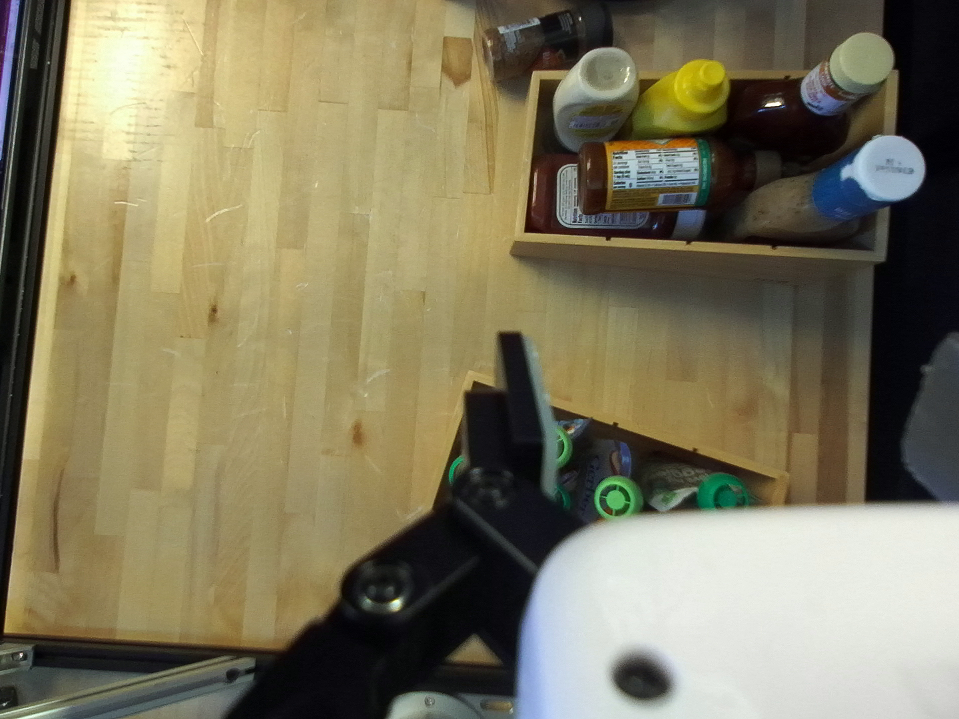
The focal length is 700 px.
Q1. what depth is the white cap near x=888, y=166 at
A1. It's roughly 427 millimetres from the lens.

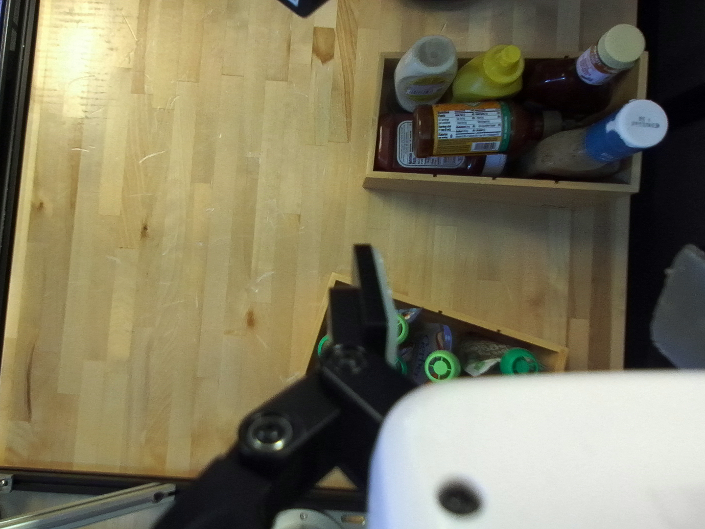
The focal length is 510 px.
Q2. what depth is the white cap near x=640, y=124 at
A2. It's roughly 427 millimetres from the lens.

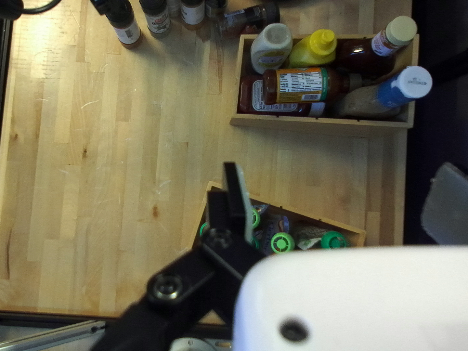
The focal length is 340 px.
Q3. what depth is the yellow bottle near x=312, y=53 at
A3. It's roughly 512 millimetres from the lens.

